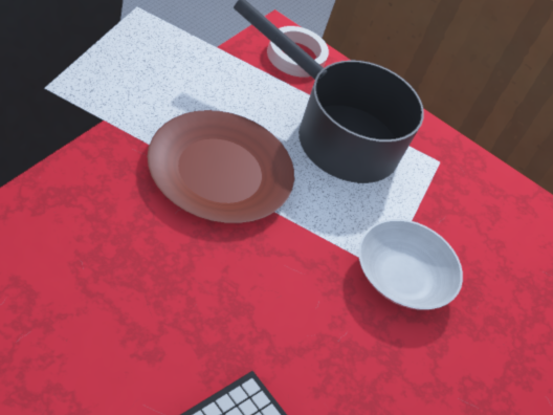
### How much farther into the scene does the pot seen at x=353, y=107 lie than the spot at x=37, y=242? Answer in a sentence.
How much farther the pot seen at x=353, y=107 is than the spot at x=37, y=242 from the camera: 303 millimetres.

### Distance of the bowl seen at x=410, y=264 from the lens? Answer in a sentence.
The depth of the bowl seen at x=410, y=264 is 1155 millimetres.

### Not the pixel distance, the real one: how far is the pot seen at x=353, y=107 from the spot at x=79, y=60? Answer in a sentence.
The distance from the pot seen at x=353, y=107 to the spot at x=79, y=60 is 440 millimetres.

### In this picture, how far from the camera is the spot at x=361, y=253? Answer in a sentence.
The depth of the spot at x=361, y=253 is 1117 millimetres.

